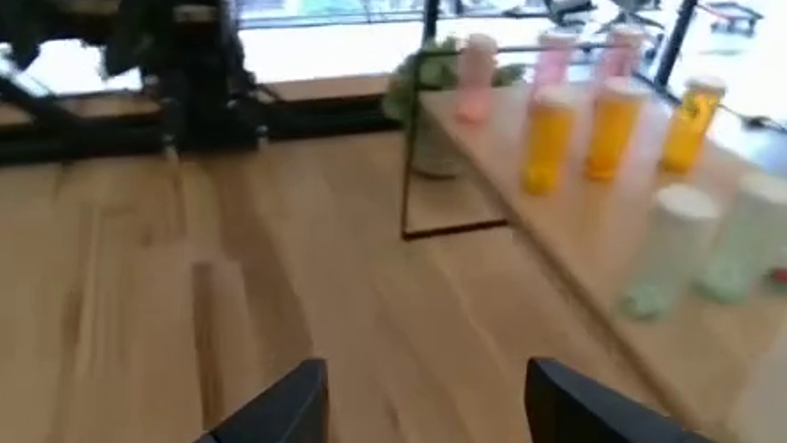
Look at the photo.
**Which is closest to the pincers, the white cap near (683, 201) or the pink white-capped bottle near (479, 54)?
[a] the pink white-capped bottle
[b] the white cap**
b

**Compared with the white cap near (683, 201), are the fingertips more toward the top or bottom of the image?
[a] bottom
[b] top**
a

